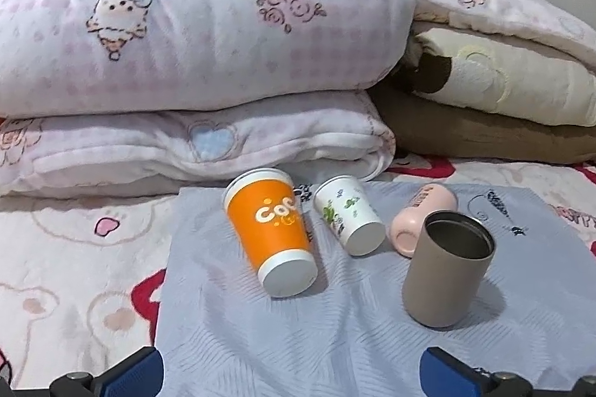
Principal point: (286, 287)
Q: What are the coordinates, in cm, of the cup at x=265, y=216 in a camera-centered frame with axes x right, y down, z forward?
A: (-2.2, -4.3, 42.0)
